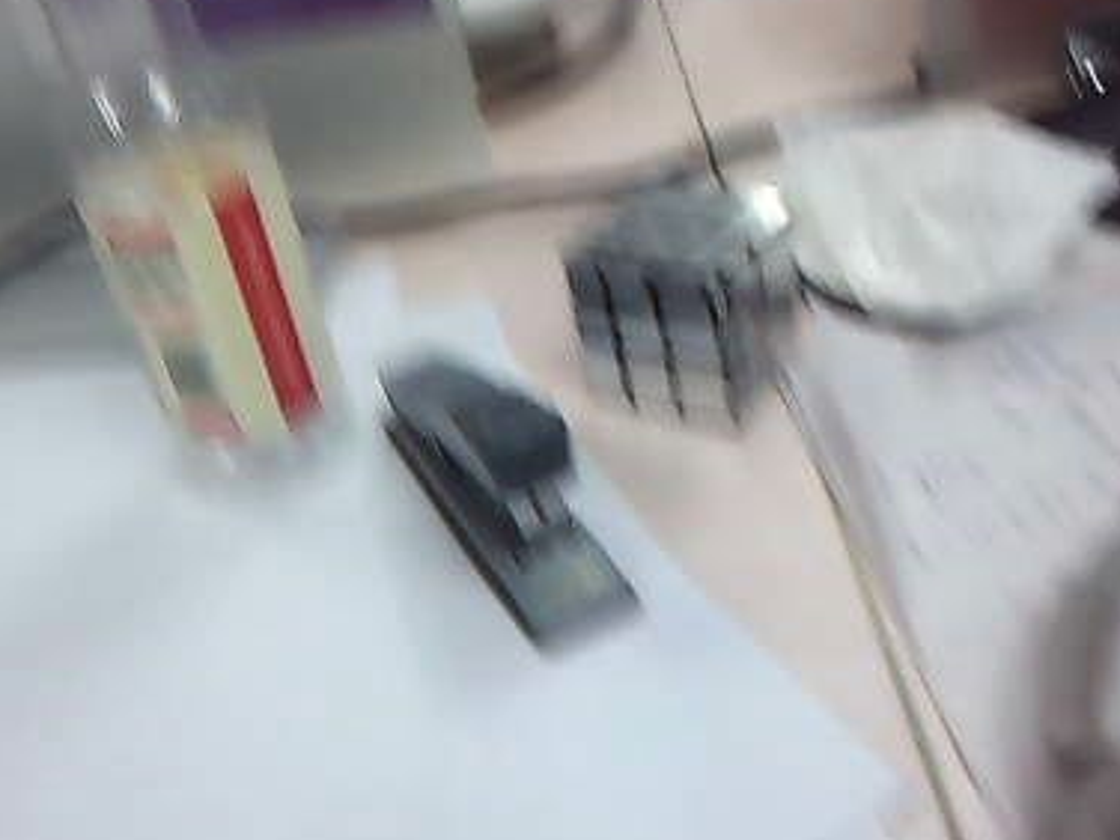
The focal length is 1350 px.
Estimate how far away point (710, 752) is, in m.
0.341
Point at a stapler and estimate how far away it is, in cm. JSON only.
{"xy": [487, 451], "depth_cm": 37.4}
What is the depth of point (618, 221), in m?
0.461
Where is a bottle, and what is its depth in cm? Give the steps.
Location: (180, 192)
Opposite edges: (73, 174), (261, 115)
Size in pixels = sqrt((261 - 73)^2 + (174 - 115)^2) = 197 px
Actual size ≈ 5.9 cm
Distance = focal length * actual size / size in pixels = 1350 * 5.9 / 197 = 40.4 cm
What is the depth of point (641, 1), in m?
0.820
